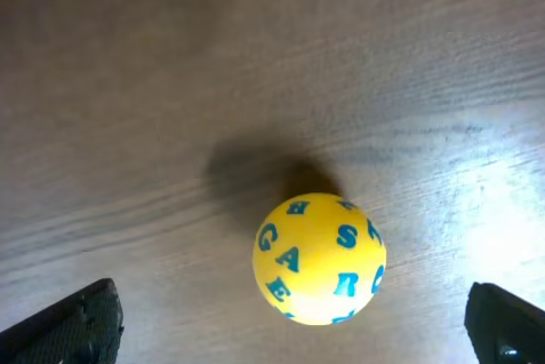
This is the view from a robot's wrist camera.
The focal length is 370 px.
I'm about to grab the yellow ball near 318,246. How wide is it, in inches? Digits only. 2.4
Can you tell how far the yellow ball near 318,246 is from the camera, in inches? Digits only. 6.4
